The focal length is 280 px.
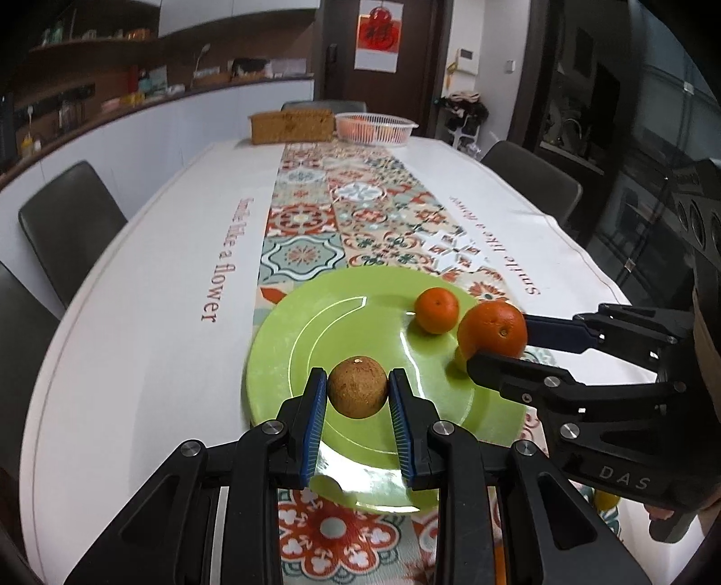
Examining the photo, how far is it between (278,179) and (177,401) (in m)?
0.45

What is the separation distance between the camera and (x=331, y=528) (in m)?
0.13

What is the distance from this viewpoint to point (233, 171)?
0.54 m

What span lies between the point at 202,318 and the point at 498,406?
0.27 metres

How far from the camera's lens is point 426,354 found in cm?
22.5

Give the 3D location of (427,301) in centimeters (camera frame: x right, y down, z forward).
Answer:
(5.9, -0.3, 22.7)

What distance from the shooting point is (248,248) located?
1.056 feet

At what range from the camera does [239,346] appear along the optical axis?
0.731 feet

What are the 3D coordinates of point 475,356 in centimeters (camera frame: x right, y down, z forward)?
(5.6, 2.4, 12.3)

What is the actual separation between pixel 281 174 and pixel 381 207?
0.25m

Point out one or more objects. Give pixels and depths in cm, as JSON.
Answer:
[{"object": "small tangerine", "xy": [436, 311], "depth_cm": 22.2}, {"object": "white tablecloth", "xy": [158, 279], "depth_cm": 27.4}, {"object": "green plate", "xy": [361, 324], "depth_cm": 24.1}, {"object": "large orange", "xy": [492, 333], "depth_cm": 12.2}, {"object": "white basket", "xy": [376, 128], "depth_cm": 69.3}, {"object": "woven brown box", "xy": [293, 126], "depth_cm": 68.9}]

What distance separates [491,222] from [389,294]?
30.4cm

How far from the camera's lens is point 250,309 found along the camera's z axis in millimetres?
253

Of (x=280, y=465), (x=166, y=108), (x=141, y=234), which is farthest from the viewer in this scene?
(x=166, y=108)

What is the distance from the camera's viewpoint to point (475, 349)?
0.416ft

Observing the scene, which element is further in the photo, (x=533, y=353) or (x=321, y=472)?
(x=533, y=353)

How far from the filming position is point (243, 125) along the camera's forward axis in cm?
135.9

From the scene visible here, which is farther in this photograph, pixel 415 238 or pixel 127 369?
pixel 415 238
